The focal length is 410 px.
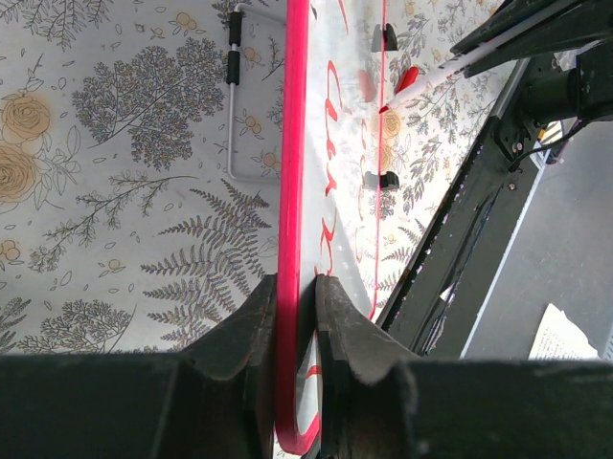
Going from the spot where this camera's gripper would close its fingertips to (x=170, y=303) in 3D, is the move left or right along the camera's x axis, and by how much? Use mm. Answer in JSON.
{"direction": "left", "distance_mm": 105}

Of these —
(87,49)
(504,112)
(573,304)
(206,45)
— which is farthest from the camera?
(573,304)

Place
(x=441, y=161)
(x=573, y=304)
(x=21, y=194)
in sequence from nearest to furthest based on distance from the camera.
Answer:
(x=21, y=194) → (x=441, y=161) → (x=573, y=304)

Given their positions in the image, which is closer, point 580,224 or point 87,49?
point 87,49

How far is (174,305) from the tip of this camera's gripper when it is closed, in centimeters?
20.5

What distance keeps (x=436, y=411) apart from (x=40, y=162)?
0.318 metres

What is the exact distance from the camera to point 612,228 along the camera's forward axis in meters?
0.726

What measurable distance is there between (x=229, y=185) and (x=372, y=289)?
183 mm

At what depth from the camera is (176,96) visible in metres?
0.327

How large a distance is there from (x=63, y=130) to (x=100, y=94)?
3.7 centimetres

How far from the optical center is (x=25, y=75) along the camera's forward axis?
0.903 feet

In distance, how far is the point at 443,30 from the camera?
1.642 feet

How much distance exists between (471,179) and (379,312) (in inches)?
8.51

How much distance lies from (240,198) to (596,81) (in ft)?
1.440

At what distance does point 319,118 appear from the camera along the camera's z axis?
5.42 inches

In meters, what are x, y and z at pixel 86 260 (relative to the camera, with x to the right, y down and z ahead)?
(-0.156, 0.022, 0.292)

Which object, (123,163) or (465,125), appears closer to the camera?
(123,163)

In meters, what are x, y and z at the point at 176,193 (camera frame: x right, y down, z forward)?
(-0.102, -0.028, 0.326)

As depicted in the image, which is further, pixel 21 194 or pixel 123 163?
pixel 123 163

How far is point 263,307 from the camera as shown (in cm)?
10.5

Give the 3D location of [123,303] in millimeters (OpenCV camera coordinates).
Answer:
(-136, 55, 304)

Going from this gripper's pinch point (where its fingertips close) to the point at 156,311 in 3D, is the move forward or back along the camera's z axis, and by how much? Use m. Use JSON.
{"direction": "forward", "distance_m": 0.167}

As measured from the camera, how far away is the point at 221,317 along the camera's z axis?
34.3 centimetres

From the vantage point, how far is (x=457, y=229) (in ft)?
1.649

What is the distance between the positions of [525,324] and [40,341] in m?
0.577

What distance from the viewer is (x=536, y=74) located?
0.587 metres

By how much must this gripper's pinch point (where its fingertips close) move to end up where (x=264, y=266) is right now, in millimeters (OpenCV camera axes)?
(-35, 12, 215)
